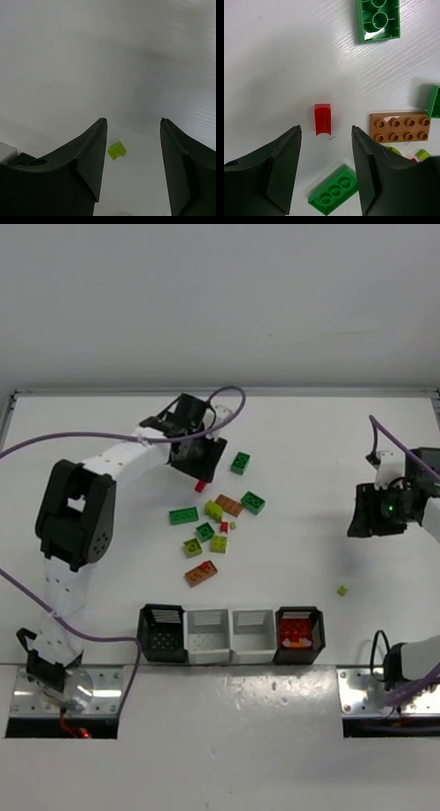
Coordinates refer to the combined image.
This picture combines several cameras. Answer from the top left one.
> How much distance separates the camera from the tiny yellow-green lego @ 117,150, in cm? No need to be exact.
25 centimeters
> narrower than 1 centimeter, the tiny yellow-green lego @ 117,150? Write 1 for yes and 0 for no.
0
